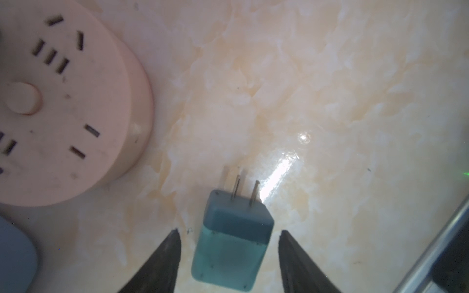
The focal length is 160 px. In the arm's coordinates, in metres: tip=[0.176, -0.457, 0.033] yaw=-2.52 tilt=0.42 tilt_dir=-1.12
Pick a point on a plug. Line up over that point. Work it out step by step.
Plug: at (228, 253)
Spot straight below the gripper: (226, 240)
Offset right in the image: about 0.001 m
Offset up in the image: about -0.008 m
Image right, in the arm's axes = (cos(yaw), sin(yaw)) = (cos(-2.52), sin(-2.52)) = (-0.813, -0.582)
Image up, in the arm's axes = (-sin(yaw), cos(yaw)) = (0.582, -0.813)
Move = offset right * image right + offset up * image up = 0.001 * (-0.813, -0.582) + (-0.008) * (0.582, -0.813) = (-0.005, 0.006) m
Target = tip + move = (0.176, -0.457) + (-0.005, 0.006) = (0.171, -0.451) m
Distance to move = sqrt((-0.005)^2 + 0.006^2) = 0.008 m
Lined up to begin with (within 0.02 m)? 0.008 < 0.02, so yes
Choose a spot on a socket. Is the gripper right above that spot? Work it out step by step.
Socket: at (63, 101)
Spot straight below the gripper: (226, 240)
Offset right in the image: about -0.081 m
Offset up in the image: about 0.073 m
Image right, in the arm's axes = (cos(yaw), sin(yaw)) = (cos(-2.52), sin(-2.52)) = (-0.813, -0.582)
Image up, in the arm's axes = (-sin(yaw), cos(yaw)) = (0.582, -0.813)
Move = offset right * image right + offset up * image up = -0.081 * (-0.813, -0.582) + 0.073 * (0.582, -0.813) = (0.108, -0.012) m
Target = tip + move = (0.176, -0.457) + (0.108, -0.012) = (0.284, -0.469) m
Distance to move = sqrt(0.108^2 + (-0.012)^2) = 0.109 m
Lined up (within 0.02 m)? 0.109 >= 0.02, so no
